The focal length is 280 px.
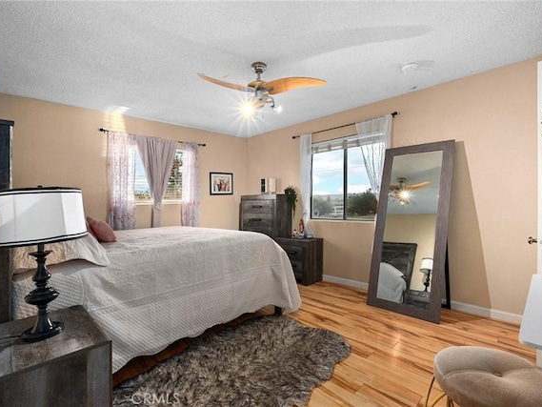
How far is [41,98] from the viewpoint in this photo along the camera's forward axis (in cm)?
337

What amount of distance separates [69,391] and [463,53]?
3.67 metres

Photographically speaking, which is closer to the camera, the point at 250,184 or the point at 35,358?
the point at 35,358

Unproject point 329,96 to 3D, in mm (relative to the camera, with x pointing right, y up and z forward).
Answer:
(732, 1350, 3525)

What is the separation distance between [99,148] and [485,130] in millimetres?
4778

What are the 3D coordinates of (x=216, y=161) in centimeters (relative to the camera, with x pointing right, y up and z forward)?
(-102, 79, 518)

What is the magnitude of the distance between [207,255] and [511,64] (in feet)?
11.5

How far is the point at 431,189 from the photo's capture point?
3.22 meters

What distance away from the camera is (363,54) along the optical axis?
2.53 metres

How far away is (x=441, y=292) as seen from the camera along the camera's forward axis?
2905mm

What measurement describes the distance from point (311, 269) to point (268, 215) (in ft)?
3.59

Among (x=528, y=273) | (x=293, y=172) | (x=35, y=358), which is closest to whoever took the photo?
(x=35, y=358)

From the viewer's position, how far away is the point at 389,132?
3.62 meters

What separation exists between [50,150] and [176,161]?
5.55ft

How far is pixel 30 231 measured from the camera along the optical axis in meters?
1.15

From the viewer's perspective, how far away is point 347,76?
9.77ft

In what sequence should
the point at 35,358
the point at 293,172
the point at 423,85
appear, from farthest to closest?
the point at 293,172 > the point at 423,85 > the point at 35,358

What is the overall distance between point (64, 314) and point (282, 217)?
3295 mm

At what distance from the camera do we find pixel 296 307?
3073 millimetres

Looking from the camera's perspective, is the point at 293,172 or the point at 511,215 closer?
the point at 511,215

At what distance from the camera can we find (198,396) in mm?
1745

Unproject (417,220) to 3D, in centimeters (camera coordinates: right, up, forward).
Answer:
(171, -20, 327)

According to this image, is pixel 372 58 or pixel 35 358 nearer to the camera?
pixel 35 358
